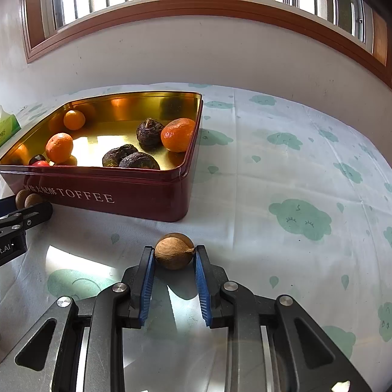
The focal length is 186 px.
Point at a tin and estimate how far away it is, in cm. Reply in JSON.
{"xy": [126, 195], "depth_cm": 13.3}
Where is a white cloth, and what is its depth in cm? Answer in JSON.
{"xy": [295, 180], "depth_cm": 17.4}
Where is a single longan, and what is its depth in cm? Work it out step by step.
Location: (173, 251)
Endpoints: (154, 251), (193, 251)
Size in the image = 193 − 154 = 39 px
Physical size ≈ 2.4 cm
Distance from the camera = focal length × physical size / size in the image = 186 × 2.4 / 39 = 11.4 cm
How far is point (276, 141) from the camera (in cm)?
22.6
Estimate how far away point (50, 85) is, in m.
0.589
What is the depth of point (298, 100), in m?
0.420
